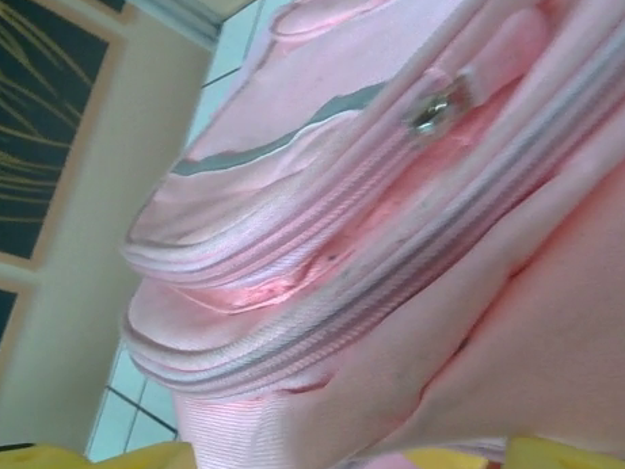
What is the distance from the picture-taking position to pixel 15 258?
66.6cm

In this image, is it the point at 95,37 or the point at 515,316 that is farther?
the point at 95,37

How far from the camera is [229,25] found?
2.375ft

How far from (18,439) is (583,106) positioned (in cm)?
73.3

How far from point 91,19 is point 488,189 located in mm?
727

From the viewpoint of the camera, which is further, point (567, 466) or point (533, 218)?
point (533, 218)

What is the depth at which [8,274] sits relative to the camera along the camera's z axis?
0.661m

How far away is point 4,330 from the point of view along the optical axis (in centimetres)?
65.5

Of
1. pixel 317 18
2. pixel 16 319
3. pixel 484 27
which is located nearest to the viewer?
pixel 484 27

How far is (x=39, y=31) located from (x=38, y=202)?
21.2cm

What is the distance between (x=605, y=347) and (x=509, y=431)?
0.117ft

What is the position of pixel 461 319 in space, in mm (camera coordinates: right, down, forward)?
(42, 24, 148)

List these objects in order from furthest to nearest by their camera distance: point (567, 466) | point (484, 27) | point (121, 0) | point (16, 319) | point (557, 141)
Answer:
point (121, 0) > point (16, 319) > point (484, 27) > point (557, 141) > point (567, 466)

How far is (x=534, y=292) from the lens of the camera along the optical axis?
148 millimetres

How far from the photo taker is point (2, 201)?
66.2cm

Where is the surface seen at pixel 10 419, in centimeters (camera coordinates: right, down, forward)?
(-36.9, 22.7, 65.3)

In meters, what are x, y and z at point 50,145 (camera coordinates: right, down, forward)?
(-0.329, -0.111, 0.696)

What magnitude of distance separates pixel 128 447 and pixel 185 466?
52.3 centimetres

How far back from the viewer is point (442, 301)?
149mm

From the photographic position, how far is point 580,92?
140 millimetres

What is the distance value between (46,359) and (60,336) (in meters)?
0.032

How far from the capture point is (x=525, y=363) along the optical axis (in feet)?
0.478
